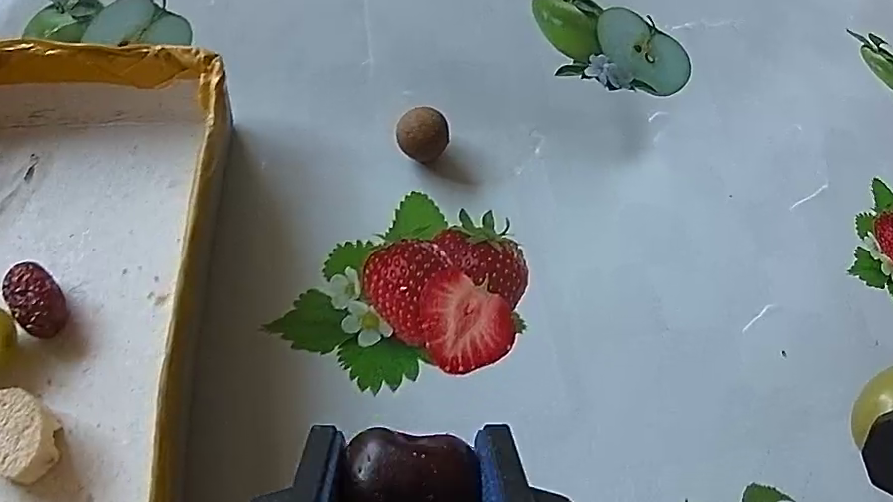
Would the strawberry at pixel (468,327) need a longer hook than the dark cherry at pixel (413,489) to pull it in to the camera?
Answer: Yes.
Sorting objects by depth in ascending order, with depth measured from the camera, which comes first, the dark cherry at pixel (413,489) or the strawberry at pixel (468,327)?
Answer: The dark cherry.
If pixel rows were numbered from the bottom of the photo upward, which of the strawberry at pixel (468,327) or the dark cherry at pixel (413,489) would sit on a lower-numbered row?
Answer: The dark cherry.
